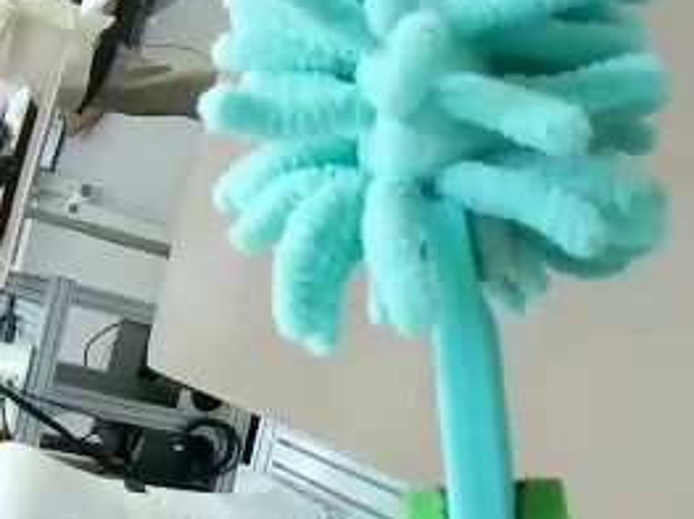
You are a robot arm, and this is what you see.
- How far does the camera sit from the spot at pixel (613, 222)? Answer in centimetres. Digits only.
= 12.3
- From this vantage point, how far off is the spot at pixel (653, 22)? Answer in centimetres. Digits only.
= 65.6
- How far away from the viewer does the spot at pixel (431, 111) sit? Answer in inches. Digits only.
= 4.9
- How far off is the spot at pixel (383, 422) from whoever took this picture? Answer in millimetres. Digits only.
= 839
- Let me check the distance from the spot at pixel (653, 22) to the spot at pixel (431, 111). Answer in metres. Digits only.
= 0.592
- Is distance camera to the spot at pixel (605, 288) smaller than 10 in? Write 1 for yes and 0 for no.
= 0
